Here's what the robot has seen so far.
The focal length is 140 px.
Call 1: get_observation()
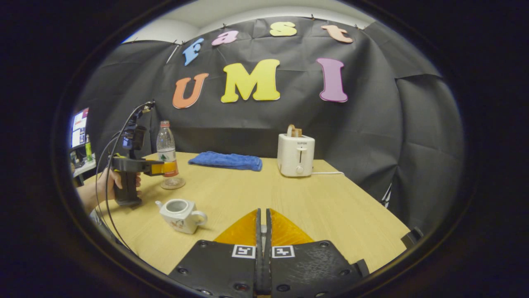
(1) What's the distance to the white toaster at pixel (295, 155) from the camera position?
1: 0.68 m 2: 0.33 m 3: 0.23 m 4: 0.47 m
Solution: 4
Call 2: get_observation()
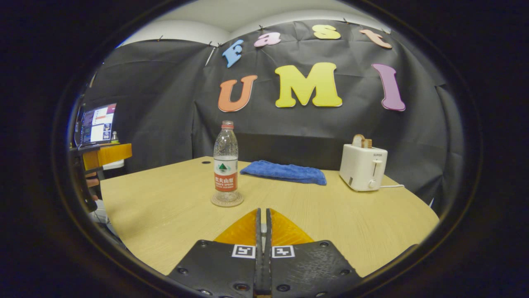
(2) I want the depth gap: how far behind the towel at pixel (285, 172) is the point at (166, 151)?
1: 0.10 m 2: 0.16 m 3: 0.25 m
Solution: 3
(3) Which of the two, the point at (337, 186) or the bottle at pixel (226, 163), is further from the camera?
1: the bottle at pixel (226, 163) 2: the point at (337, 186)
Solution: 2
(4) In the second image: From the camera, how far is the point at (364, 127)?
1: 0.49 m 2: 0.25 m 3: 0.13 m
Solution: 1
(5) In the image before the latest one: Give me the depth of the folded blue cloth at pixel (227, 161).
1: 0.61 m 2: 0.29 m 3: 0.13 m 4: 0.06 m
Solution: 1
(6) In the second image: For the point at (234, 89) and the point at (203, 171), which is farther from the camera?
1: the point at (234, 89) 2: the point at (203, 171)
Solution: 1
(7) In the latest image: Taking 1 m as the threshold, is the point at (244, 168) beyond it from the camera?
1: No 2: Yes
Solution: 1
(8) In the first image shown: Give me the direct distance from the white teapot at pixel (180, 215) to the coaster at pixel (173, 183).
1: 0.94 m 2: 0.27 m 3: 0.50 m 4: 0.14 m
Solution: 2
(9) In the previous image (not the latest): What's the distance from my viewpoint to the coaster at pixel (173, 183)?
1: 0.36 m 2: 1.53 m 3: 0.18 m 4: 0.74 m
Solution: 1
